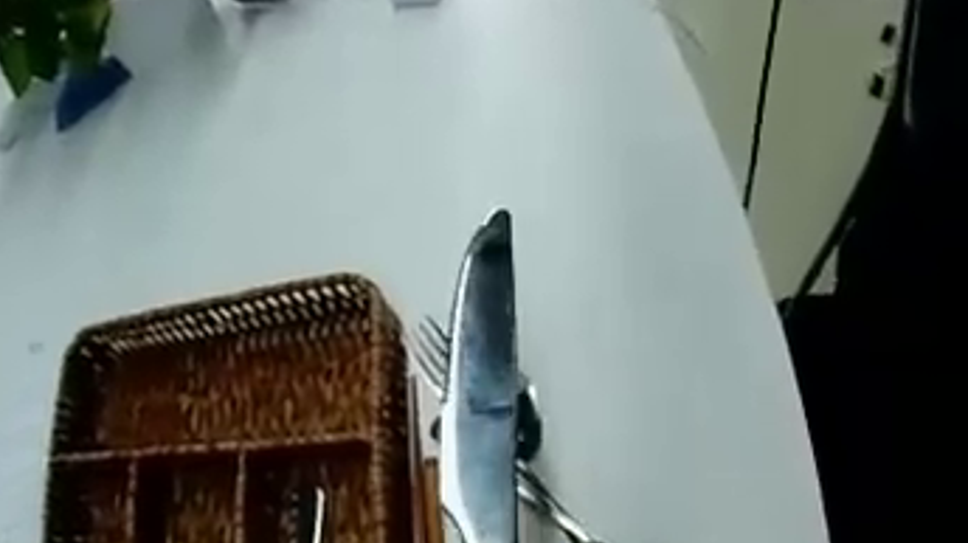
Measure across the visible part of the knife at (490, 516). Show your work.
Real size ≈ 1.4 cm
Opposite edges: (446, 518), (517, 515)
Size in pixels = √((517 - 446)² + (518 - 515)²) = 71 px
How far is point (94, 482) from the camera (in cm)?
34.3
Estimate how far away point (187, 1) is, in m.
0.523
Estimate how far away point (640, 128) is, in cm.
42.0
